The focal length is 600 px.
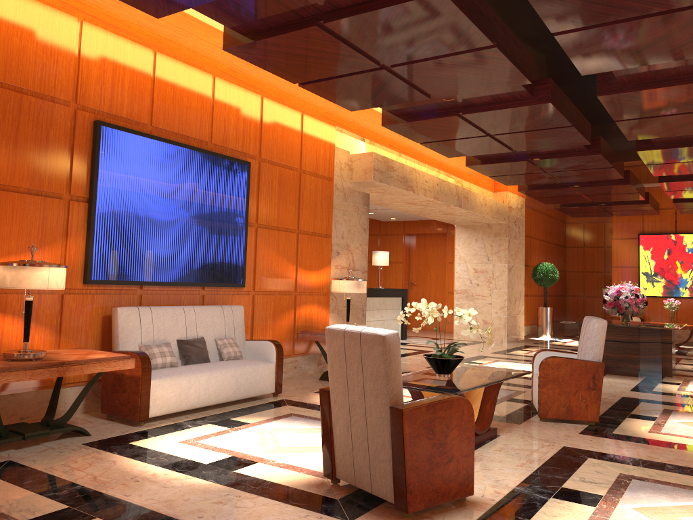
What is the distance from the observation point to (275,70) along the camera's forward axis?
233 inches

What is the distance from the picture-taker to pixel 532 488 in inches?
144

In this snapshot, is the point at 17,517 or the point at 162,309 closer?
the point at 17,517

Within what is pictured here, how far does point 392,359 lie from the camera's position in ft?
10.4

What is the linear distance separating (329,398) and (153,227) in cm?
304

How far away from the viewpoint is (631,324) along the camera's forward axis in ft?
29.2

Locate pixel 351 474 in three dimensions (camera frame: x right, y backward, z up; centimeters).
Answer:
(3, -343, -137)

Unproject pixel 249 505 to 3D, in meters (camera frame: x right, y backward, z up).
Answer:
(-0.52, -3.22, -1.45)

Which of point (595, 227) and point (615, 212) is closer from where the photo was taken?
point (615, 212)

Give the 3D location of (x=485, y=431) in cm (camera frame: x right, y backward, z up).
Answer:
(110, -474, -155)

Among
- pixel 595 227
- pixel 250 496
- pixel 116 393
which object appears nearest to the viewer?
pixel 250 496

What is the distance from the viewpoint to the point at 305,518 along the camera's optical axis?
3.06m

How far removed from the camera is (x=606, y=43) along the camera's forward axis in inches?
198

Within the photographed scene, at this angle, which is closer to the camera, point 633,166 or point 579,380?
point 579,380

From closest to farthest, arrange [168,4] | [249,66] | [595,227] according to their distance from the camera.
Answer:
[168,4] < [249,66] < [595,227]

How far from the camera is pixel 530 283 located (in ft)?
53.8

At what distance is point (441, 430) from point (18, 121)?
4.00m

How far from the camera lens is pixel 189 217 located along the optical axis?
618cm

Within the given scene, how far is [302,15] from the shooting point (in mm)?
4906

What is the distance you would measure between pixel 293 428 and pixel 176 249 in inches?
87.4

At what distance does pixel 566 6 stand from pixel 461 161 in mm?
8151

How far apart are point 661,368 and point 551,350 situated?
3843 mm

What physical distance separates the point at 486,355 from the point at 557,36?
7.21 meters
